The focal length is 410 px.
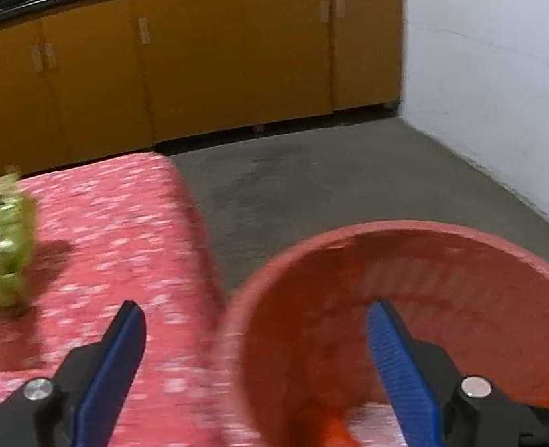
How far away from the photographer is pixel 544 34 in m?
0.94

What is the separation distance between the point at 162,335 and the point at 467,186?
1.35 m

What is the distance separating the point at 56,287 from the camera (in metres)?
0.30

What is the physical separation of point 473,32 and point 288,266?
138.2cm

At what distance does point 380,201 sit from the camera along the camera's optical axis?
1.31 meters

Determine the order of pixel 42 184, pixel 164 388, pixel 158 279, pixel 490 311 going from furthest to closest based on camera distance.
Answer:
pixel 42 184, pixel 490 311, pixel 158 279, pixel 164 388

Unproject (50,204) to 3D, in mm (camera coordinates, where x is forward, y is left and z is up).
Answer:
(410, 251, 19)

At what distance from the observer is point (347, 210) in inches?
50.38

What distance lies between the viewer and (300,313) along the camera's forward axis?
1.072 feet

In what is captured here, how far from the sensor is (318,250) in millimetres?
323

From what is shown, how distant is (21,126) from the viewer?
1409mm

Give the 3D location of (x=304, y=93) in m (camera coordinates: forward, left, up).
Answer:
(1.703, -0.130, 0.561)

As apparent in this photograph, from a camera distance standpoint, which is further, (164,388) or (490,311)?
(490,311)

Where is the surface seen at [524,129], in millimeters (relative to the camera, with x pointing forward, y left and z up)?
(1148, -837, 302)

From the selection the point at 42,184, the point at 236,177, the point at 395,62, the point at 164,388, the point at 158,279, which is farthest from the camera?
the point at 395,62

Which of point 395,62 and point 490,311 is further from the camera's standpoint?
point 395,62

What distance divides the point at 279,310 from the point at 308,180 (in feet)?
3.87

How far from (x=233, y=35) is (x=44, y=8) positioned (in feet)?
2.50

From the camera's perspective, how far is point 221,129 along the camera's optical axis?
1.69 m

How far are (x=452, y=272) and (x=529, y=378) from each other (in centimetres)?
12.3

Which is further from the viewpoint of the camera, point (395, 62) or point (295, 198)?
point (395, 62)

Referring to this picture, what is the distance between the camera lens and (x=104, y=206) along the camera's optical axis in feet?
1.30

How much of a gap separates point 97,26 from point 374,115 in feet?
4.39
